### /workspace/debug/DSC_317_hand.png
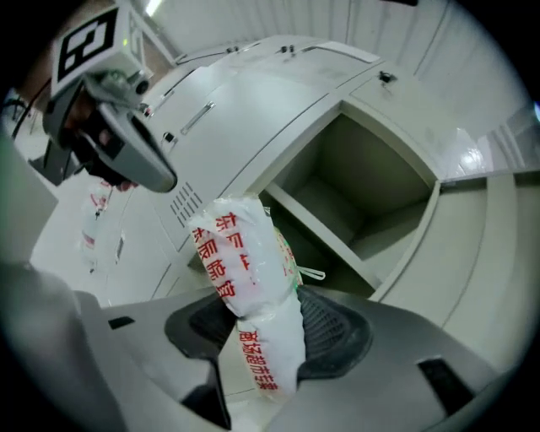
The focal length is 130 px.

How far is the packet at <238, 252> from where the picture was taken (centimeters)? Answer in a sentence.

From where the picture was taken, the packet at <238, 252> is about 7.5 centimetres away.

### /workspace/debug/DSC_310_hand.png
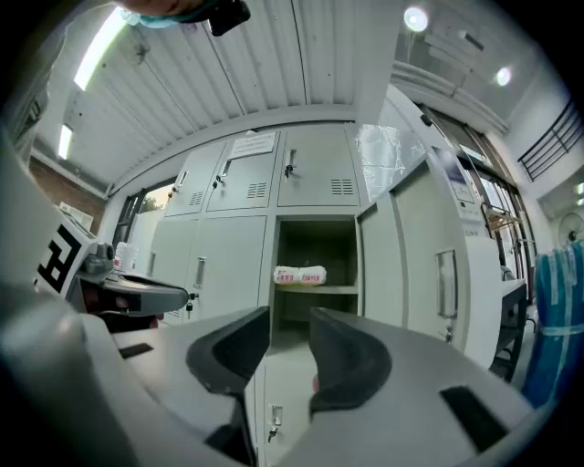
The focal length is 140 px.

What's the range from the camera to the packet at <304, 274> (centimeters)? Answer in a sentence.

In this image, the depth of the packet at <304, 274> is roughly 35.3 centimetres.

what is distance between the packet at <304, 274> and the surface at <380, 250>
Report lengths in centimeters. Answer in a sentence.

The estimated distance from the surface at <380, 250> to the packet at <304, 274> is 19.6 centimetres.

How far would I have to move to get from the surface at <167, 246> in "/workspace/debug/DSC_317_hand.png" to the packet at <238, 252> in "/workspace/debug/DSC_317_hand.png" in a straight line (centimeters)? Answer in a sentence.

The estimated distance from the packet at <238, 252> in "/workspace/debug/DSC_317_hand.png" to the surface at <167, 246> in "/workspace/debug/DSC_317_hand.png" is 22.3 centimetres.

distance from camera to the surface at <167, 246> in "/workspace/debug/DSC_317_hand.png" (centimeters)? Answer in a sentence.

The surface at <167, 246> in "/workspace/debug/DSC_317_hand.png" appears at a camera distance of 20.4 centimetres.

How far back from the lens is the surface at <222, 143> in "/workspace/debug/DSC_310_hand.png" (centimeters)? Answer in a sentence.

The camera's distance to the surface at <222, 143> in "/workspace/debug/DSC_310_hand.png" comes out to 60.0 centimetres.

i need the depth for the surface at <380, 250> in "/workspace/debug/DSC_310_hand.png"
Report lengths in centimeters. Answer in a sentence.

Measured from the camera, the surface at <380, 250> in "/workspace/debug/DSC_310_hand.png" is 27.4 centimetres away.

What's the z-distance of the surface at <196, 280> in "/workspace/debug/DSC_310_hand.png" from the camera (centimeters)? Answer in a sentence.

From where the picture was taken, the surface at <196, 280> in "/workspace/debug/DSC_310_hand.png" is about 39.4 centimetres away.

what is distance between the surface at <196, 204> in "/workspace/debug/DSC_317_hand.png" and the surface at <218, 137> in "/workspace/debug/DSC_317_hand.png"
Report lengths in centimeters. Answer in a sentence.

As the crow flies, the surface at <196, 204> in "/workspace/debug/DSC_317_hand.png" to the surface at <218, 137> in "/workspace/debug/DSC_317_hand.png" is 13.6 centimetres.

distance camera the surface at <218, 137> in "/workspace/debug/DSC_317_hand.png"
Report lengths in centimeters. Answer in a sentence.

Looking through the camera, the surface at <218, 137> in "/workspace/debug/DSC_317_hand.png" is about 21.1 centimetres away.

